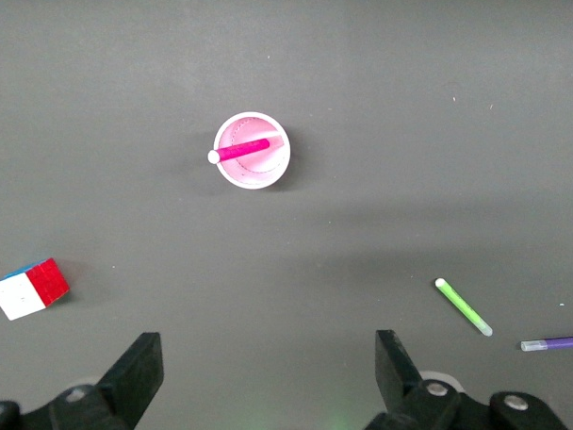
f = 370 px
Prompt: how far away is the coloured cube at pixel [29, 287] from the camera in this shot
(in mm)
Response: Around 526 mm.

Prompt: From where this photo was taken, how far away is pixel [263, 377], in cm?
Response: Roughly 62.5 cm from the viewpoint.

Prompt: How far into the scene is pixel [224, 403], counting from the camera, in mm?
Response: I'd estimate 639 mm.

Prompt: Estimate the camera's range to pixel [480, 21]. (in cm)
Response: The camera is 47.8 cm from pixel [480, 21].

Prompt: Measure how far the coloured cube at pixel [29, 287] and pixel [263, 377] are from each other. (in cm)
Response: Around 38.6 cm.

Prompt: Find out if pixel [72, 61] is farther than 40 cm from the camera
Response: yes

